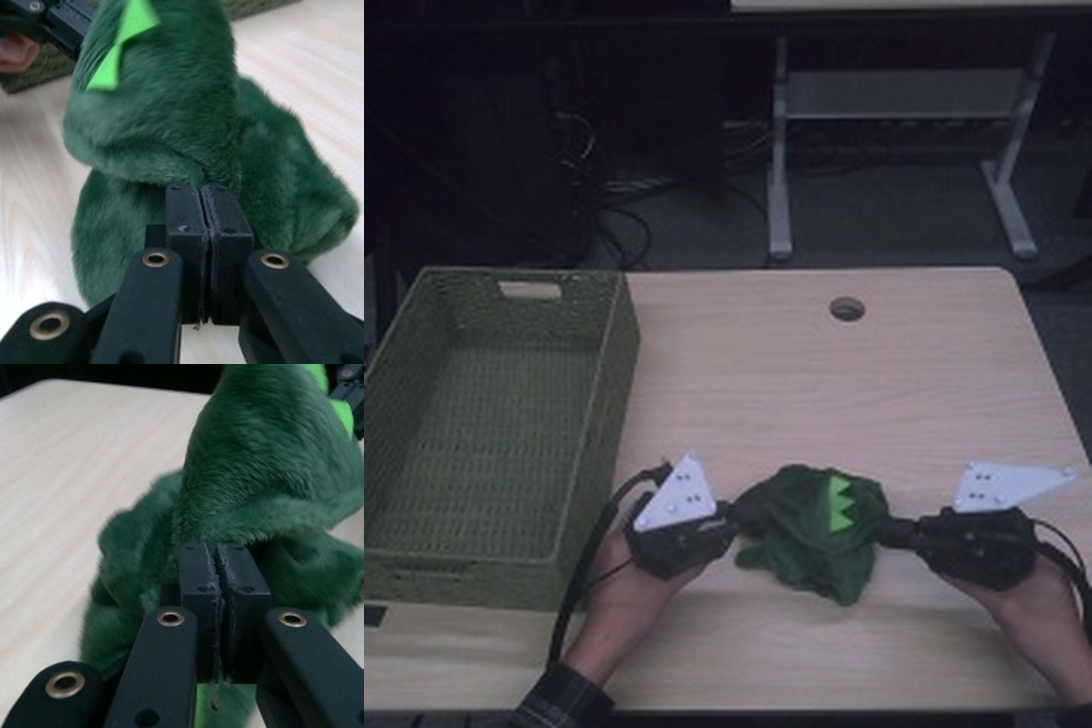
What's the z-distance of the bright green triangle at x=105, y=75 from the camera?
roughly 13 cm
distance from camera to the plush at x=168, y=129?
roughly 10 cm
Camera-to-pixel x=20, y=272 range?
roughly 19 cm
Depth reading at pixel x=211, y=135?
roughly 11 cm
Work out whether pixel x=355, y=134 or pixel x=200, y=125 is the more distant one.
pixel x=355, y=134
I'm trying to tell which is farther from the camera, pixel x=128, y=206 or pixel x=206, y=298.
pixel x=128, y=206
Can you tell if pixel x=101, y=132 is more than 10 cm away from the camera? (Y/N)
Y
Compute the norm of the vector from the bright green triangle at x=105, y=75 to pixel x=206, y=298.
roughly 9 cm
